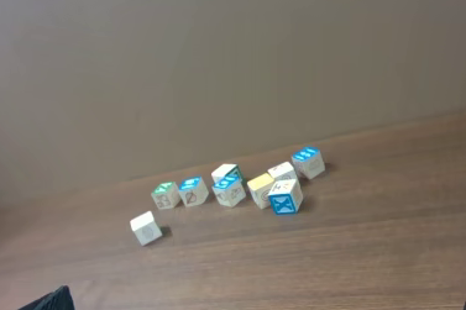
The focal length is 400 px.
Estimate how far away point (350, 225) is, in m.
0.43
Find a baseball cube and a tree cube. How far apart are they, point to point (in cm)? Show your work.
Baseball cube: pixel (308, 159), depth ≈ 53.3 cm
Tree cube: pixel (286, 196), depth ≈ 47.4 cm
Gap in the image plane ≈ 5.5 cm
Depth gap = 53.3 - 47.4 = 5.9 cm
Total distance = √(gap in the image plane² + depth gap²) = √(5.5² + 5.9²) = 8.1 cm
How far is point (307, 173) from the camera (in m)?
0.54
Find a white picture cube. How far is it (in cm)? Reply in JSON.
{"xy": [145, 229], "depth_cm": 52.9}
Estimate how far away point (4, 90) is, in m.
0.75
